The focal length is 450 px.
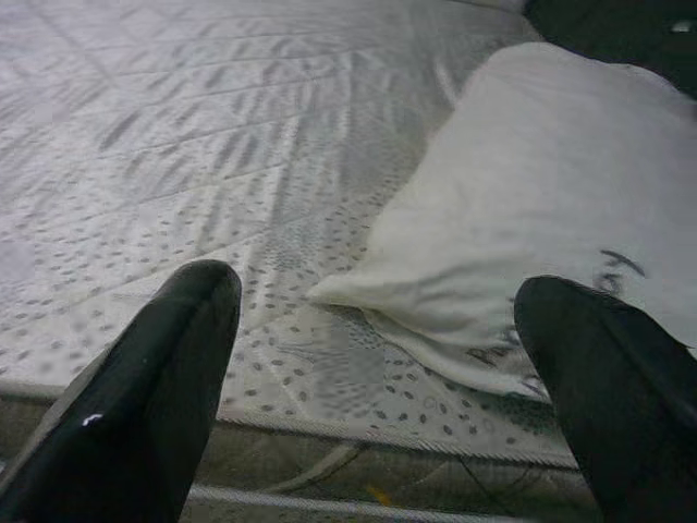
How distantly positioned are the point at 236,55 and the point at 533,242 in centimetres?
65.2

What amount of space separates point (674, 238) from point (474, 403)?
196 mm

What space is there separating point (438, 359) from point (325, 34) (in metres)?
0.79

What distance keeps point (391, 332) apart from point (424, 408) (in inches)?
2.64

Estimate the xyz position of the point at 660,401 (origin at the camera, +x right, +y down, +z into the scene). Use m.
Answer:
(0.042, 0.019, 0.061)

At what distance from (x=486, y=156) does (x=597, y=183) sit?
0.305ft

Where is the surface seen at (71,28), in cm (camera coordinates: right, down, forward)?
(-46.8, -38.2, 73.0)

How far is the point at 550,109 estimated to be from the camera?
0.44 meters

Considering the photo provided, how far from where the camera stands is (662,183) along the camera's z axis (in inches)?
14.22

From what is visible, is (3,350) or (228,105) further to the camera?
(228,105)

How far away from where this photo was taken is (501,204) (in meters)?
0.35

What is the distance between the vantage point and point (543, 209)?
0.34 metres

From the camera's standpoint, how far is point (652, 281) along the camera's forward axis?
309 mm

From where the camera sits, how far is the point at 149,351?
0.06 meters

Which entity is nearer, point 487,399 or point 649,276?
point 649,276

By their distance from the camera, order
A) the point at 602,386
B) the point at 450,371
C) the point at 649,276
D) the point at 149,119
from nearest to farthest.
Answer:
the point at 602,386 → the point at 649,276 → the point at 450,371 → the point at 149,119

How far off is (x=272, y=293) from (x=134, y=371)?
0.35 meters

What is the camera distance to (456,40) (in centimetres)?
104.6

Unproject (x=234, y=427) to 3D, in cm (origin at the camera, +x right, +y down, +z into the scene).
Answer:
(-8.7, 12.1, 31.9)

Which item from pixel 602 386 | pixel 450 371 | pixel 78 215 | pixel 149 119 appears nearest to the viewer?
pixel 602 386

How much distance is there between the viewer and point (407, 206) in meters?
0.38

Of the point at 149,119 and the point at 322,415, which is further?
the point at 149,119

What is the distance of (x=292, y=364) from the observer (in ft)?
1.18
